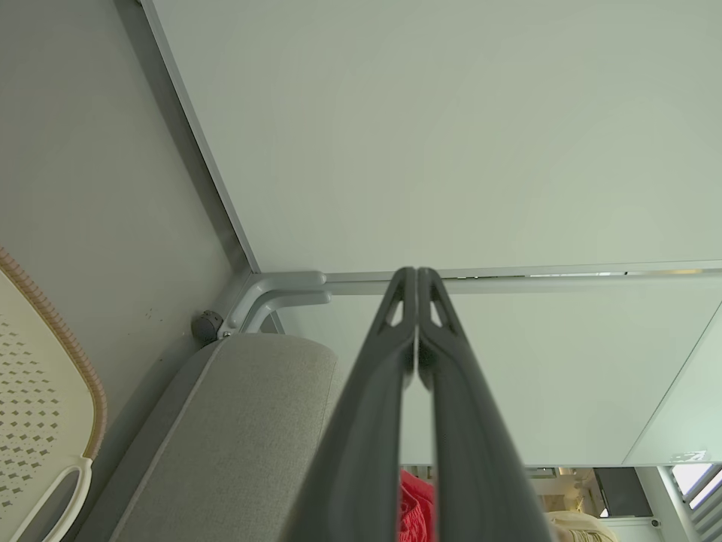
Q: Roughly how far is the surface at (x=163, y=92) from the surface at (x=470, y=270) in the actual scene? I need it in cm. Just the number.
A: 73.3
Q: Need depth of the surface at (x=176, y=379) from the camera. I need it in cm. Just the number.
A: 69.4
Q: Please tell me the depth of the surface at (x=679, y=419) as seen from the camera. I need it in cm. Just the number.
A: 115.4
Q: Guess how far the surface at (x=341, y=135) is from the lens. I need it in cm. Just the number.
A: 68.8
Q: Under 100 centimetres from the camera, the surface at (x=470, y=270)?
A: Yep.
Q: For this photo, is the surface at (x=163, y=92) or the surface at (x=582, y=134) closer to the camera?
A: surface at (x=582, y=134)
